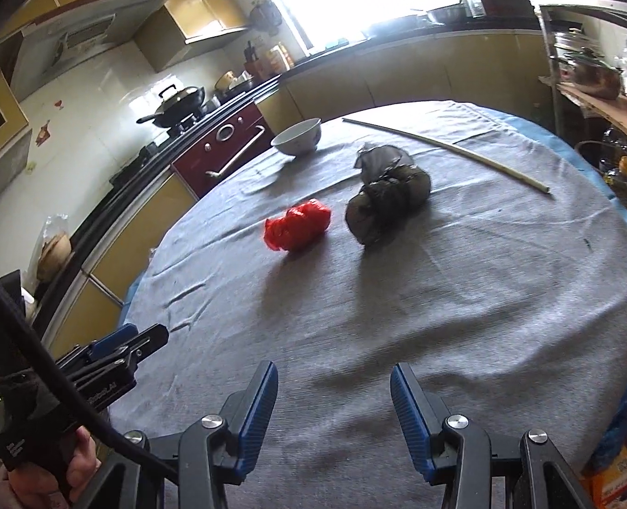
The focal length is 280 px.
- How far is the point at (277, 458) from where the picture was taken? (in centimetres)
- Roughly 17.4 cm
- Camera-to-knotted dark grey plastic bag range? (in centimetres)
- Roughly 26.9 cm
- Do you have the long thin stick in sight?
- Yes
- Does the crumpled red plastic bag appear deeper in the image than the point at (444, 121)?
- No
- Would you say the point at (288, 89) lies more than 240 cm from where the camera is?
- No
